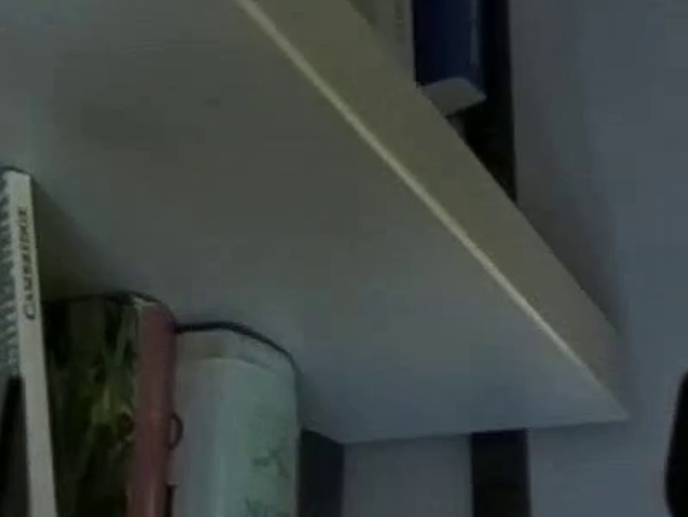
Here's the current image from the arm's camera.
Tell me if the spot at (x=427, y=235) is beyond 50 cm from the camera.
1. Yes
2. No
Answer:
2. No
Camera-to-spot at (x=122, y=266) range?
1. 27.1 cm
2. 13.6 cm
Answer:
1. 27.1 cm
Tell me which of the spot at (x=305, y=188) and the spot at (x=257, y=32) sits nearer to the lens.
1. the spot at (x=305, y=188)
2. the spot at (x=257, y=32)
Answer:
2. the spot at (x=257, y=32)
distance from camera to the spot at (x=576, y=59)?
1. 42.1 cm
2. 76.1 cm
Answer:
1. 42.1 cm
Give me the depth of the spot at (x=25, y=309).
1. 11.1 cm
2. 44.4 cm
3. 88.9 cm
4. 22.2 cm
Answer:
4. 22.2 cm
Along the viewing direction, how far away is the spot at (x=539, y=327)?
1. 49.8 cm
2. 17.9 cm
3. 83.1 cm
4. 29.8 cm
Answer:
4. 29.8 cm
